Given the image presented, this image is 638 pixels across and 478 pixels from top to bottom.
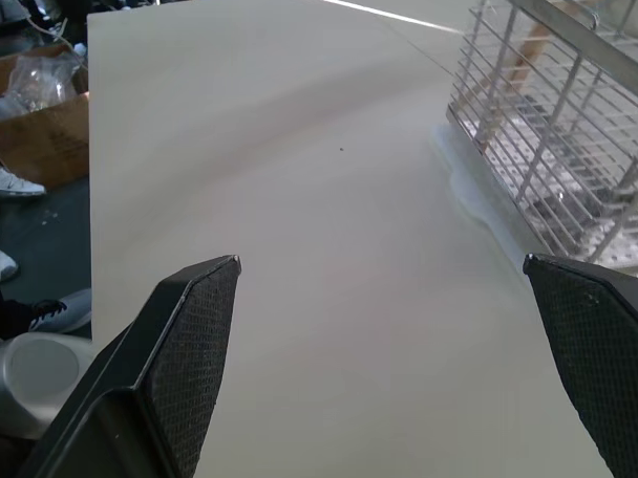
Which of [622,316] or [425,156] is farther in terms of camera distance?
[425,156]

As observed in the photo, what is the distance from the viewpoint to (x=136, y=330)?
0.07 metres

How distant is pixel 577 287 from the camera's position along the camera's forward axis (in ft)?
0.27

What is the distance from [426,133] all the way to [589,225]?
189 mm

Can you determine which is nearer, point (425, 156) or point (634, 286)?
point (634, 286)

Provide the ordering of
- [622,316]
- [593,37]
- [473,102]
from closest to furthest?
[622,316]
[593,37]
[473,102]

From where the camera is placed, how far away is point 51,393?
36.1 cm

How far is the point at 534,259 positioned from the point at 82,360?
446 mm

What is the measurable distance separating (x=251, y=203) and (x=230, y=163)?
0.199 ft

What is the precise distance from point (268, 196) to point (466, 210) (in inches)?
6.18

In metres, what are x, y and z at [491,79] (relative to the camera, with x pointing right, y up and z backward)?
(0.125, 0.116, -0.297)

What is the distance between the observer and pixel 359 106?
42.9 cm

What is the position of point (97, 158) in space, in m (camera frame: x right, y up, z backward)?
(-0.207, 0.075, -0.382)

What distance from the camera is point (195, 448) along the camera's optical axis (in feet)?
0.23

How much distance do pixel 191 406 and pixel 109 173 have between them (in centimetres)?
35.2

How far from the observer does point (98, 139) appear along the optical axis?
402mm

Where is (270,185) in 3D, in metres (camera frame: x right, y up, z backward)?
(-0.041, 0.045, -0.347)

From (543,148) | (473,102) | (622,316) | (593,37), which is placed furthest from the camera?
(473,102)

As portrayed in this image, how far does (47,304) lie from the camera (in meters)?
0.99

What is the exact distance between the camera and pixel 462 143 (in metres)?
0.38

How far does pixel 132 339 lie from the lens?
6.4 cm

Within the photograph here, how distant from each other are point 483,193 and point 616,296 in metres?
0.27
